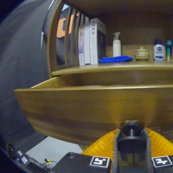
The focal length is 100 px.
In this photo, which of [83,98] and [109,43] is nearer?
[83,98]

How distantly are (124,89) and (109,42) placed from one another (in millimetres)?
606

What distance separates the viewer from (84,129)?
164 millimetres

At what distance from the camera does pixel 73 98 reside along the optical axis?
0.492 feet

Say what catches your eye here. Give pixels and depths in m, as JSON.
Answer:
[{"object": "drawer", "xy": [130, 106], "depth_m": 0.117}]

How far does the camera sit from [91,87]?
13.4 cm

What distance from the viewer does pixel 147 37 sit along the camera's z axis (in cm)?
49.3

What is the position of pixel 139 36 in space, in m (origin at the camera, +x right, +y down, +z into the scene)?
(0.293, -0.369, 0.515)

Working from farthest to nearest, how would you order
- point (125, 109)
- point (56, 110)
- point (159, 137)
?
1. point (56, 110)
2. point (125, 109)
3. point (159, 137)

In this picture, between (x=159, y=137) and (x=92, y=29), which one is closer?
(x=159, y=137)

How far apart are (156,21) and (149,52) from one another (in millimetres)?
271

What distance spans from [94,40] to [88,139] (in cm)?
50.2

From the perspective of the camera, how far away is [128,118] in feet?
0.404

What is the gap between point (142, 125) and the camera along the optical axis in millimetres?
117

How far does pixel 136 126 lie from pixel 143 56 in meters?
0.519

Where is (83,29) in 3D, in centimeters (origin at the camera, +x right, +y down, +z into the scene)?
(-5.7, -35.3, 50.3)

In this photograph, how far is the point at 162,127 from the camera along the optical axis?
0.344 feet

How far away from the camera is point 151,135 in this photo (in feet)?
0.309
